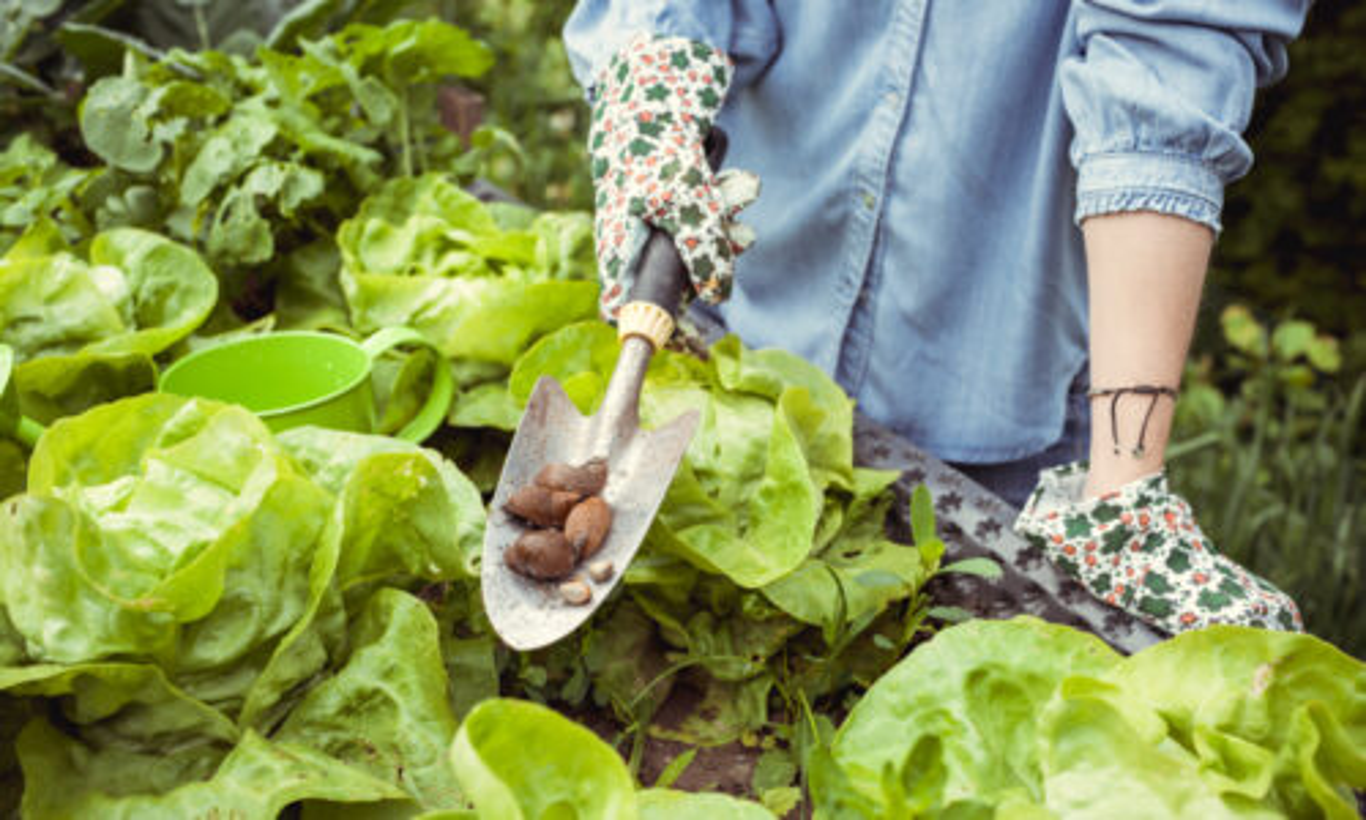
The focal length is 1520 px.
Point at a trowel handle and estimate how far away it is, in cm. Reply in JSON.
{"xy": [662, 271], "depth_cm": 83.8}
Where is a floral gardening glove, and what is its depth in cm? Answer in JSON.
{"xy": [665, 165], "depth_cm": 86.3}
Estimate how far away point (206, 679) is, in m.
0.671
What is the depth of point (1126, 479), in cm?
79.9
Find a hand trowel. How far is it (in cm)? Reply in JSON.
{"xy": [580, 446], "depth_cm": 79.6}
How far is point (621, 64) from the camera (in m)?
0.919
